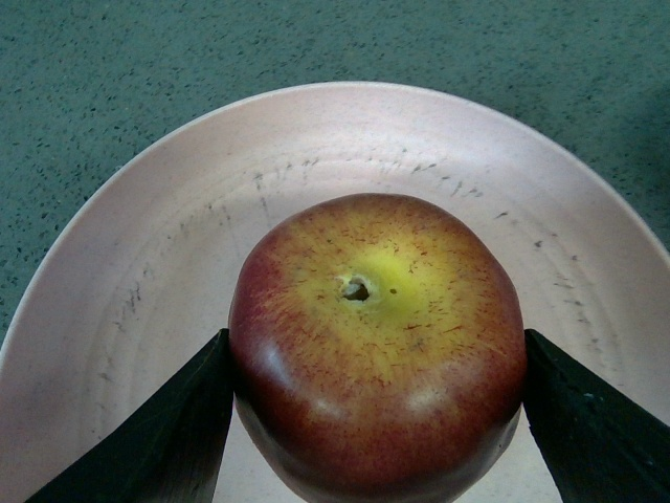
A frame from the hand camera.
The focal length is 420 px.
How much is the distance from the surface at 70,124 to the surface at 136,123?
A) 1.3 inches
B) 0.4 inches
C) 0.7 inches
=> A) 1.3 inches
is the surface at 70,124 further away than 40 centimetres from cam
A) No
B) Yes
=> A) No
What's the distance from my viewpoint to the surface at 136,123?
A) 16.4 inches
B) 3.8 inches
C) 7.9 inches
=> C) 7.9 inches
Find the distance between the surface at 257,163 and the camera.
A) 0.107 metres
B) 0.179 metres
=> B) 0.179 metres
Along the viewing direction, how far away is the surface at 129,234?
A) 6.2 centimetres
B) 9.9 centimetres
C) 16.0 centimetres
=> C) 16.0 centimetres
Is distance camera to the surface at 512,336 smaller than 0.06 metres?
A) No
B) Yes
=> A) No
